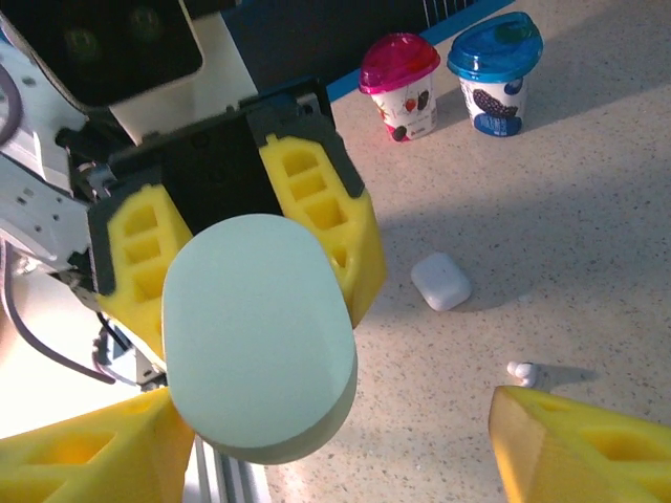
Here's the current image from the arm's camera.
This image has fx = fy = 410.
Question: Scanning this image left to right, as in English, would you reach the worktop seen at (587, 210) after or before the centre?
Answer: after

Question: Is more or less of the worktop seen at (587, 210) found on the photo's right half than on its left half?
Answer: more

